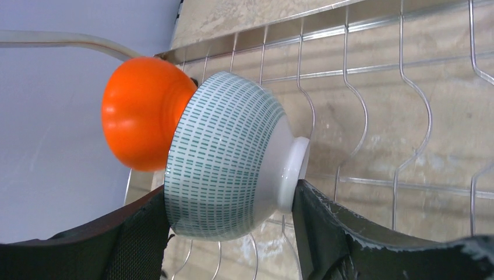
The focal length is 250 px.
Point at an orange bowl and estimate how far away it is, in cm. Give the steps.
Location: (150, 90)
Edge pixels: (121, 162), (162, 60)
Size in the image = √((162 - 121)² + (162 - 60)²) = 110 px
True size ≈ 9.3 cm
Depth = focal length × true size / size in the image = 250 × 9.3 / 110 = 21.1 cm
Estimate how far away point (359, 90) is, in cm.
23.1
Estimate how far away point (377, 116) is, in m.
0.218
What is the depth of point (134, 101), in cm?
19.9
